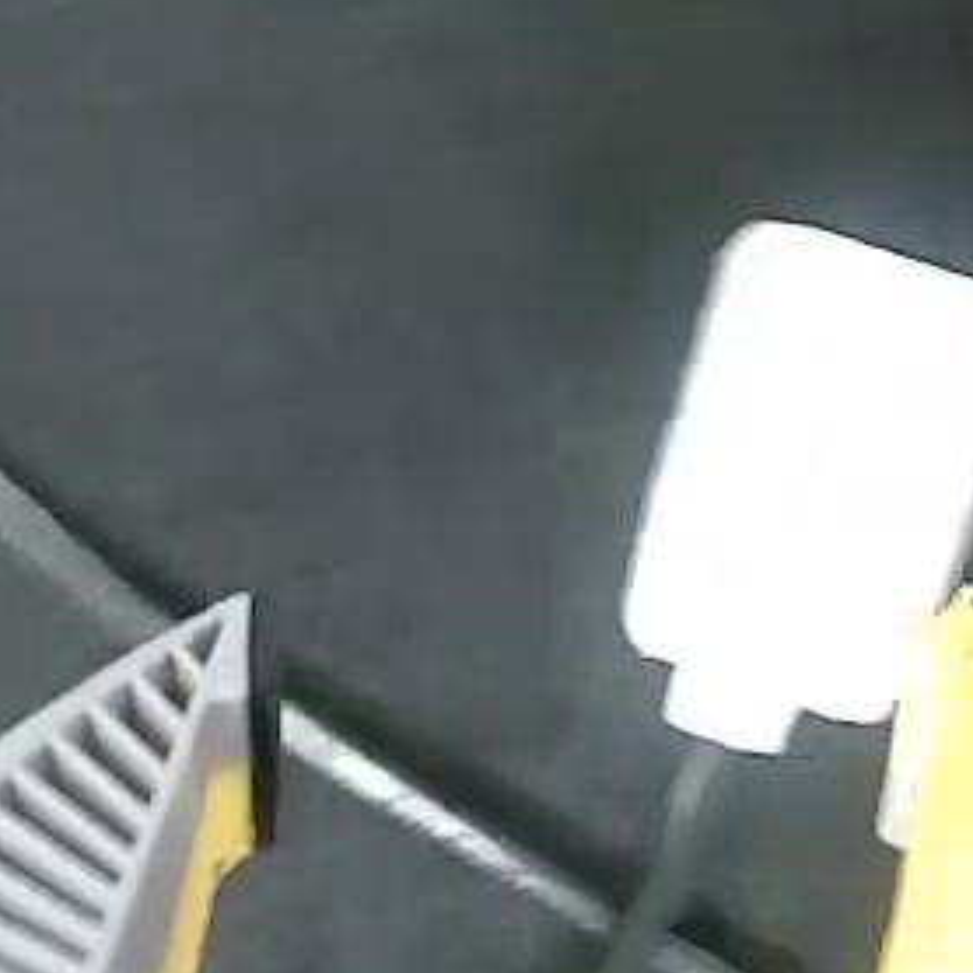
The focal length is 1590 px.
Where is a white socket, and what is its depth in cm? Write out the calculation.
Pixel: (827, 460)
Edge pixels: (731, 746), (895, 255)
Size in pixels = √((895 - 731)² + (746 - 255)²) = 518 px
Real size ≈ 5.9 cm
Distance = focal length · real size / size in pixels = 1590 · 5.9 / 518 = 18.1 cm
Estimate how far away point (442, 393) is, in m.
0.193
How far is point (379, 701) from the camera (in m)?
0.194
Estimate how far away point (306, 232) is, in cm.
19.5
